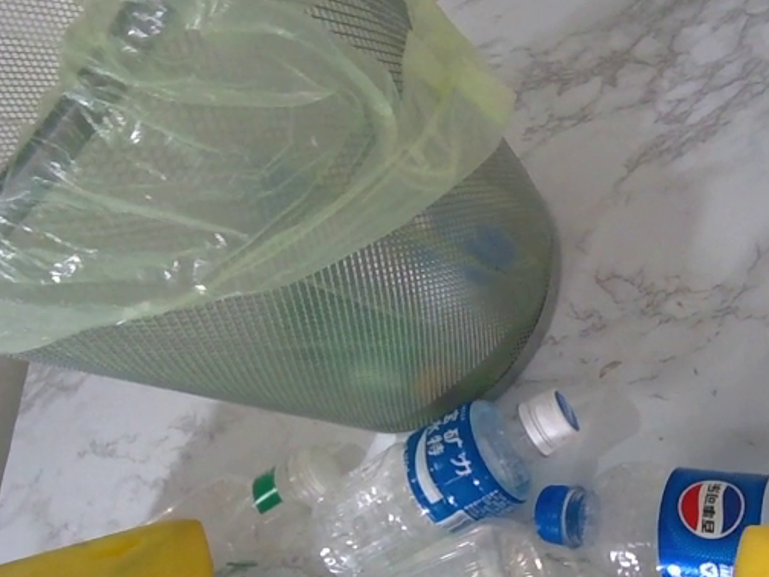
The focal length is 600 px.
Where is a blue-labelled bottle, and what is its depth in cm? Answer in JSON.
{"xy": [458, 472], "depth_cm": 30.8}
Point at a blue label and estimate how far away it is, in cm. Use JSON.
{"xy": [708, 506], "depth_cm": 25.0}
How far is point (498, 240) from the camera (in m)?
0.316
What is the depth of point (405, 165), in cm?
21.9
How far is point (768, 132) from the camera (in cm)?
35.2
